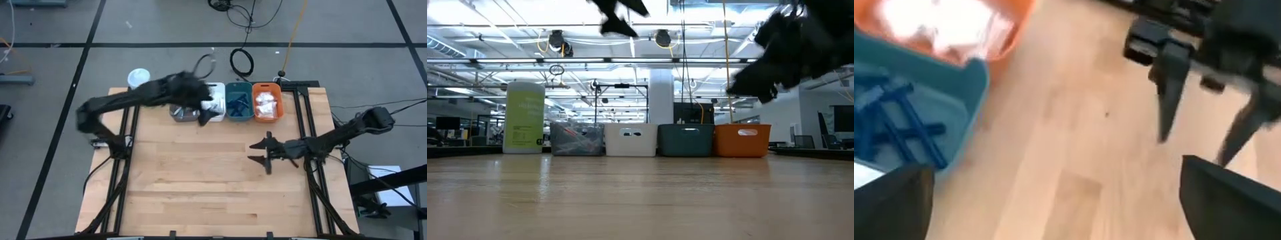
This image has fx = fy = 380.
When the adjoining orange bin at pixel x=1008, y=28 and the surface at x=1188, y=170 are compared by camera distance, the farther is the adjoining orange bin at pixel x=1008, y=28.
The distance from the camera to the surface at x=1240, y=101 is 0.54 metres.
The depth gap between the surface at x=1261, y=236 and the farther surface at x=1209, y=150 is 0.41 metres.
